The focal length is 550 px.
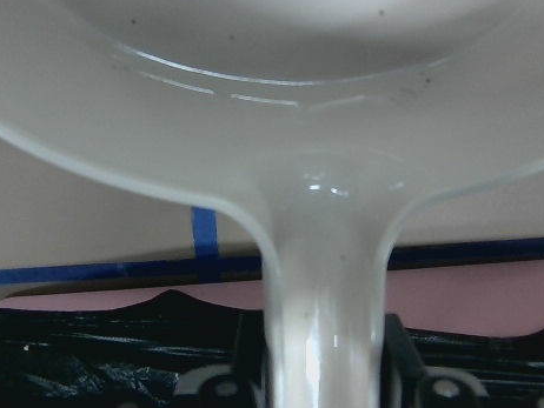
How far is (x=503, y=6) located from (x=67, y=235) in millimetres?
195

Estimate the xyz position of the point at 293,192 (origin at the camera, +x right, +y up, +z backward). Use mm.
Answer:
(6, 3, -161)

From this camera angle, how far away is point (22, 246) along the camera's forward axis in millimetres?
247

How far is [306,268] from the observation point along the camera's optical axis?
0.493 feet

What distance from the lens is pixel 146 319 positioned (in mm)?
240

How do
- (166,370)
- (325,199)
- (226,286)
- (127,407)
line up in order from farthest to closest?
1. (226,286)
2. (166,370)
3. (325,199)
4. (127,407)

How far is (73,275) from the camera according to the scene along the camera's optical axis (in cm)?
25.9

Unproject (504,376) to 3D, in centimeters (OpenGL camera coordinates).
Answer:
(9.2, -6.8, -21.5)

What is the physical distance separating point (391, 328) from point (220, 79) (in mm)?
96

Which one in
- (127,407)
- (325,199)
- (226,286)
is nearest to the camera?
(127,407)

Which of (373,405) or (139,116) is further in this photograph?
(139,116)

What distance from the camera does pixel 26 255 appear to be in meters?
0.250

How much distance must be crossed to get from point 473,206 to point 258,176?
0.446 ft

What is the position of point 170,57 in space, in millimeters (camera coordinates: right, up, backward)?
(-33, 48, -179)

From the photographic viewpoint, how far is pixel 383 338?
0.464ft

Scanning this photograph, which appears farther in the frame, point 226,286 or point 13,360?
point 226,286

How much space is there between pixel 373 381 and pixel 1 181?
171mm

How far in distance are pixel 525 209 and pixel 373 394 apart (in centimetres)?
15.8

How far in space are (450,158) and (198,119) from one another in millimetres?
76

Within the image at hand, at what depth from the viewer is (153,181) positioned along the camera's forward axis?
0.486 feet

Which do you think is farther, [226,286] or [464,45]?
[226,286]

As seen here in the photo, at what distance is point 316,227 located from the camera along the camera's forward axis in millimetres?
156

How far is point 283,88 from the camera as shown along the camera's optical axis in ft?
0.599
